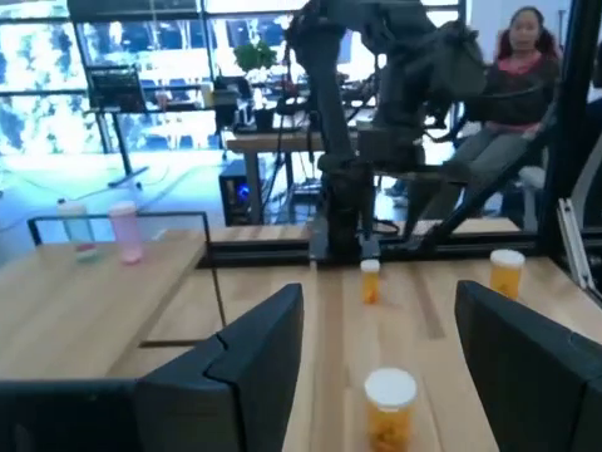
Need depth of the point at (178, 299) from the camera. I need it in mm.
658 millimeters.
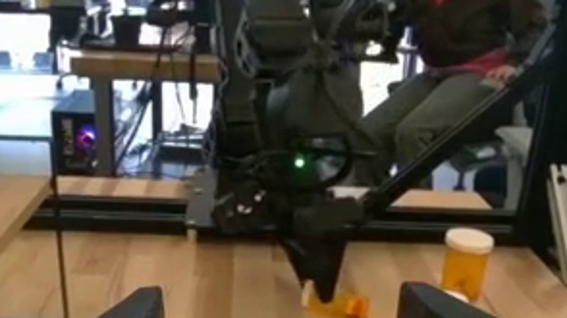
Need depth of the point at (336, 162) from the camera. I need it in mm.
614 millimeters.
